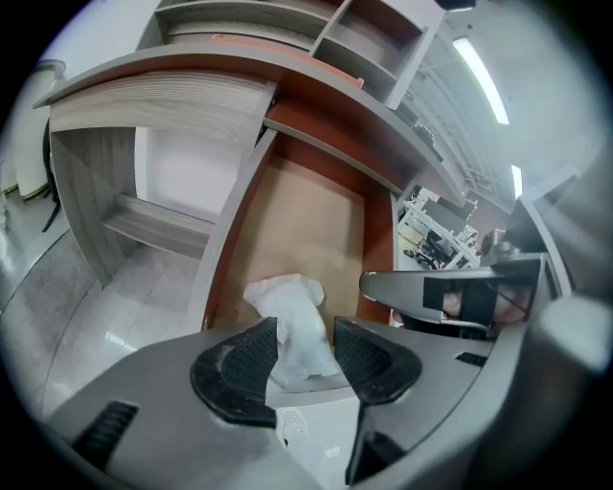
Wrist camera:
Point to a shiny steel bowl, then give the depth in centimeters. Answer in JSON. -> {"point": null, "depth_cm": null}
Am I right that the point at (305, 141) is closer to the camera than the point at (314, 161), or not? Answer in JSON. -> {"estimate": true}
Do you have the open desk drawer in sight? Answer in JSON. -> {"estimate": true}
